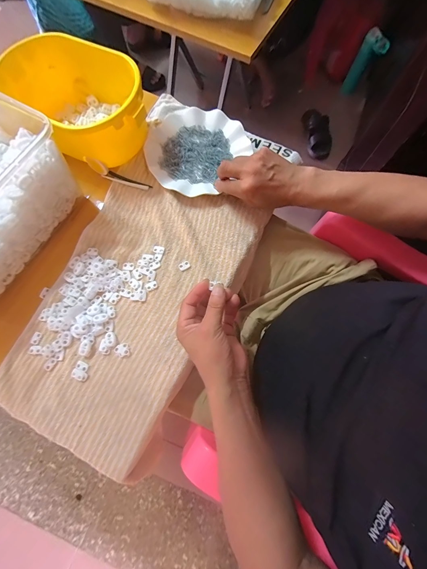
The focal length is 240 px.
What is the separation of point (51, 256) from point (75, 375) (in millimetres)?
319

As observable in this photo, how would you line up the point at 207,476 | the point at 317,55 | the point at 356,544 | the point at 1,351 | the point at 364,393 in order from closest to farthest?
the point at 356,544
the point at 364,393
the point at 207,476
the point at 1,351
the point at 317,55

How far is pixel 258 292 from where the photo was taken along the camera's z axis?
0.508 m

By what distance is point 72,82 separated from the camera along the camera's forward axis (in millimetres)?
458

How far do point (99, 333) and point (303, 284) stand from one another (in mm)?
345

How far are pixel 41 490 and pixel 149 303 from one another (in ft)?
2.723

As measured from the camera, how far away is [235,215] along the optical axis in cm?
42.4

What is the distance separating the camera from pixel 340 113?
3.607 feet

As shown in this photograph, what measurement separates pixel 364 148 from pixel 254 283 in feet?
3.566

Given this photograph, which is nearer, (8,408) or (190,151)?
(8,408)

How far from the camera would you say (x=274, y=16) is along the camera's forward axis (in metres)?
0.563

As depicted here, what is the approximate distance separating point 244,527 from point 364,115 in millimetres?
1460

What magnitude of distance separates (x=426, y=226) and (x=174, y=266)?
37.2 cm

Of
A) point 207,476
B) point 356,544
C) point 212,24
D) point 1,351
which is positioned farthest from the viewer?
point 212,24

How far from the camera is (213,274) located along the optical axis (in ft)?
1.286

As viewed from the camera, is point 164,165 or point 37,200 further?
point 164,165

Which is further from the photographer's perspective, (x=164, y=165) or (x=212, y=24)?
(x=212, y=24)

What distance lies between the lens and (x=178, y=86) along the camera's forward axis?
1.233 metres

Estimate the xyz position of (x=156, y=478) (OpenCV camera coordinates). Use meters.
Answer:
(-0.176, 0.596, 0.738)

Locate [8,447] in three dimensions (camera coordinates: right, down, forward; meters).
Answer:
(-0.665, 0.530, 0.778)

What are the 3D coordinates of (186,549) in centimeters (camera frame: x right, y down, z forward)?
(-7.7, 75.6, 68.4)

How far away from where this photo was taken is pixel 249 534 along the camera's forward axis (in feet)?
0.838

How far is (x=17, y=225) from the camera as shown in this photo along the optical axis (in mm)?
338
